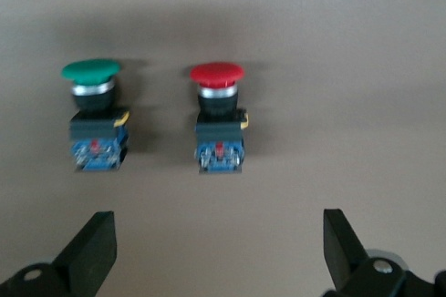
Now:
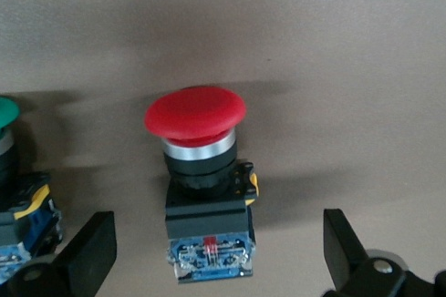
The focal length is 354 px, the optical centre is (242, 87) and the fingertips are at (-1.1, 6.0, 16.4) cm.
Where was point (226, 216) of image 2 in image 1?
[229, 131]
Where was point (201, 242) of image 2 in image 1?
[214, 146]
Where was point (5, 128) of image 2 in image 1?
[112, 76]
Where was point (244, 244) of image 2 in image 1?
[238, 151]
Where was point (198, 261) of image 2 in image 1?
[211, 159]
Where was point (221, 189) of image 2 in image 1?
[227, 116]
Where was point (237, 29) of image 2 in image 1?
[243, 31]
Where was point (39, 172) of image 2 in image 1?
[121, 107]
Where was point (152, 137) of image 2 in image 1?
[188, 89]
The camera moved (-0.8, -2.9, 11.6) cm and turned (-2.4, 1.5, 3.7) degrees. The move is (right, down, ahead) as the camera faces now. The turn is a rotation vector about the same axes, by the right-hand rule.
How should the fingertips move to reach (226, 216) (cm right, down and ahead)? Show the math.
Same point in image 1: (229, 131)
Lens distortion: small
Without the rotation = (229, 131) rotated by (2.4, -1.5, -3.7) degrees = (222, 117)
Shift in y = 117 - 216 = -99 px
Pixels from centre = 117 - 87 = 30 px
Depth = (focal length · move down - pixels from centre · move ahead) / shift = (354 · (-2.9) - 30 · 11.6) / (-99) = (-1026.6 - 348) / (-99) = -1374.6 / (-99) = 13.9 cm
Right of the camera = (x - centre x) · depth / focal length = (226 - 242) · 13.9 / 354 = -0.6 cm
Down from the camera = (y - centre y) · depth / focal length = (216 - 87) · 13.9 / 354 = 5.1 cm
Offset = (right, down, depth) - fingertips = (-0.6, 5.1, 13.9) - (-1.1, 6.0, 16.4) = (0.5, -0.9, -2.5) cm
Between the fingers? maybe
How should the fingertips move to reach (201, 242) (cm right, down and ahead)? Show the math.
Same point in image 1: (214, 146)
Lens distortion: small
Without the rotation = (214, 146) rotated by (2.4, -1.5, -3.7) degrees = (208, 133)
Shift in y = 133 - 242 = -109 px
Pixels from centre = 133 - 87 = 46 px
Depth = (focal length · move down - pixels from centre · move ahead) / shift = (354 · (-2.9) - 46 · 11.6) / (-109) = (-1026.6 - 533.6) / (-109) = -1560.2 / (-109) = 14.3 cm
Right of the camera = (x - centre x) · depth / focal length = (201 - 242) · 14.3 / 354 = -1.7 cm
Down from the camera = (y - centre y) · depth / focal length = (242 - 87) · 14.3 / 354 = 6.3 cm
Offset = (right, down, depth) - fingertips = (-1.7, 6.3, 14.3) - (-1.1, 6.0, 16.4) = (-0.6, 0.3, -2.1) cm
Between the fingers? yes
